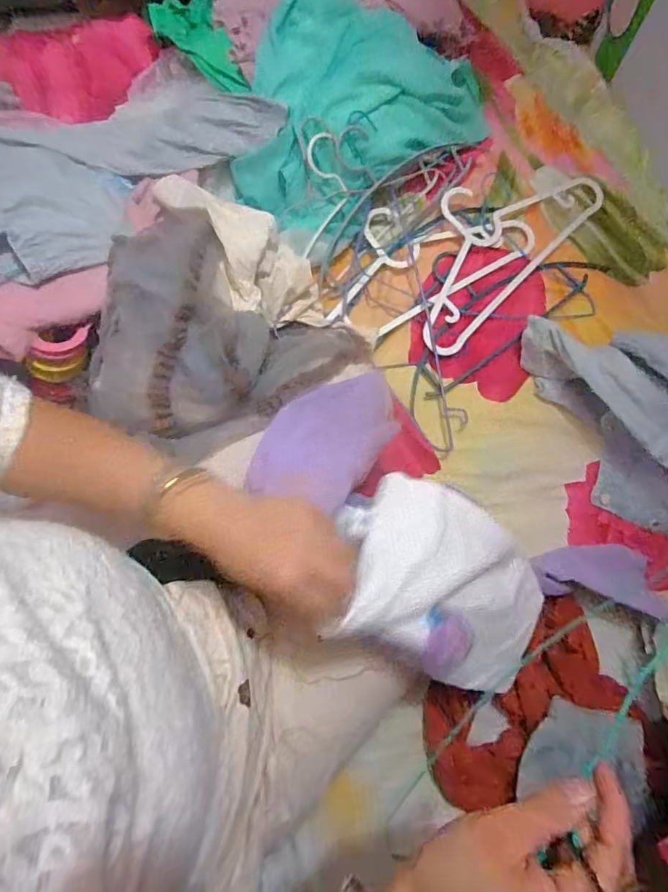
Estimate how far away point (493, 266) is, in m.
0.730
